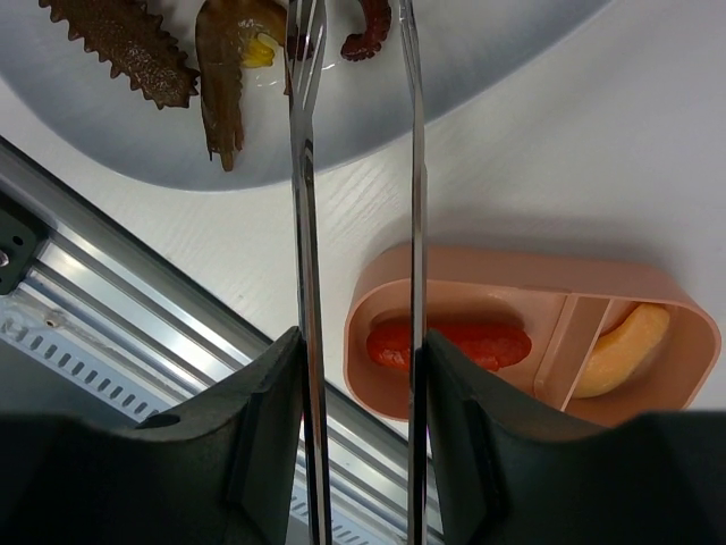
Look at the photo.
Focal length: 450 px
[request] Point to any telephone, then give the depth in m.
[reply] Not in frame.
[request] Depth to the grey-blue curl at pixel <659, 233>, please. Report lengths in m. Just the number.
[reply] Not in view.
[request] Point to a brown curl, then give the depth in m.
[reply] <369, 28>, 0.181 m
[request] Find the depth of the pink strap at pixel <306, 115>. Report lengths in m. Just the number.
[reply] Not found.
